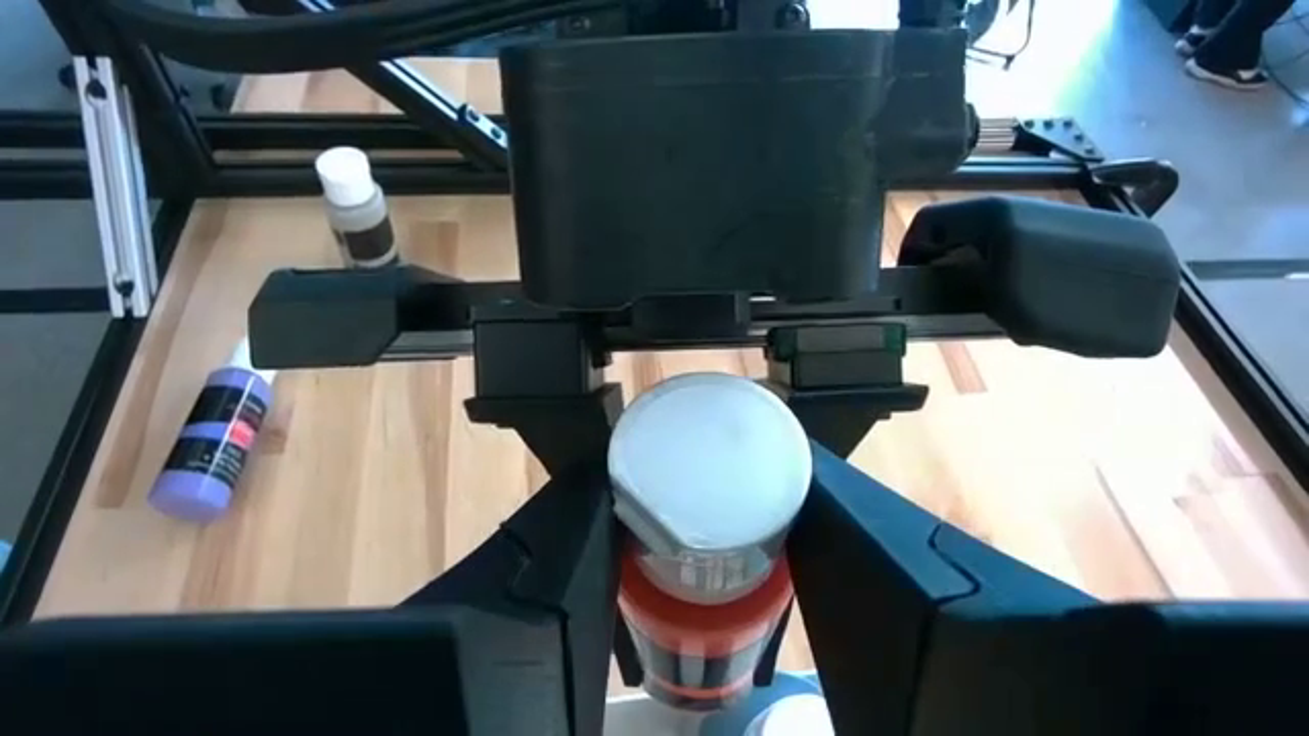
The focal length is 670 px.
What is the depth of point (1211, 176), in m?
2.121
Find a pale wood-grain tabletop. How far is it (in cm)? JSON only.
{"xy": [982, 471], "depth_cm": 41.0}
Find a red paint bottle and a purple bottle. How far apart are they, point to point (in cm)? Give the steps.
Red paint bottle: pixel (706, 593), depth: about 9.4 cm
Purple bottle: pixel (209, 434), depth: about 33.8 cm
Difference across the image: about 23.3 cm
Depth difference = 33.8 - 9.4 = 24.4 cm
Straight-line distance = sqrt(difference across the image^2 + depth difference^2) = sqrt(23.3^2 + 24.4^2) = 33.7 cm
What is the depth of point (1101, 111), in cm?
229.2
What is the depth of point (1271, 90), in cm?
248.3
